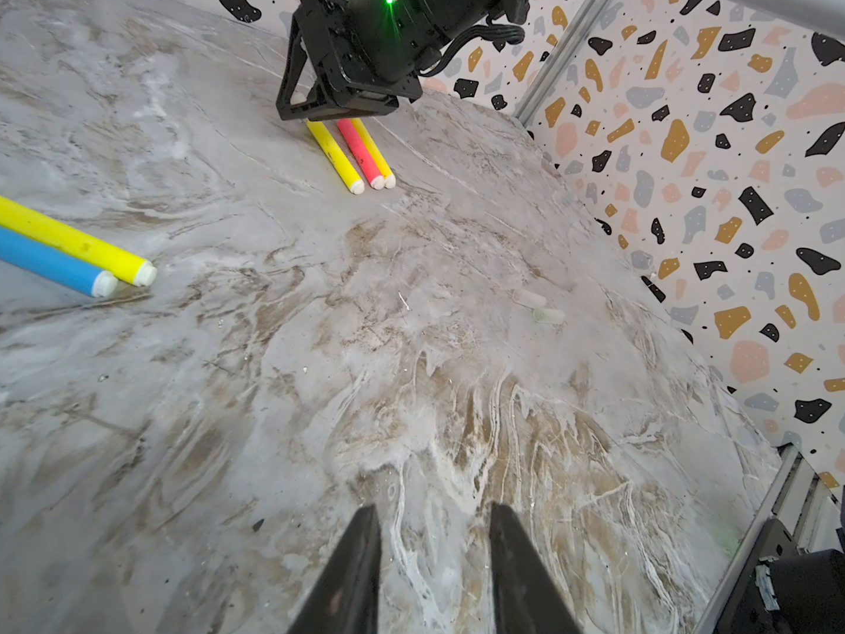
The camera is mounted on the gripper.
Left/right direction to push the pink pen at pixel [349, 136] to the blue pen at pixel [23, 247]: left.
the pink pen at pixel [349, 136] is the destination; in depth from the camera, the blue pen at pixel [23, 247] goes farther
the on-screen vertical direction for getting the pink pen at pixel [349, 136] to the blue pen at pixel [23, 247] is down
